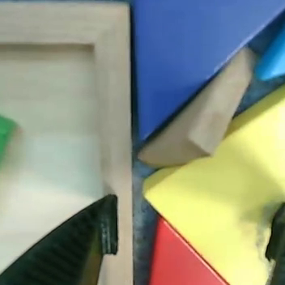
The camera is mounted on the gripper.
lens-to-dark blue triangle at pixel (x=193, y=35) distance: 3.6 in
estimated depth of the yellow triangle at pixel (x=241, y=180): 4.4 in
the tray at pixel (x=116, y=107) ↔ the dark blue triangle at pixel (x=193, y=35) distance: 1.1 in
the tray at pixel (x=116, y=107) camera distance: 4.0 in
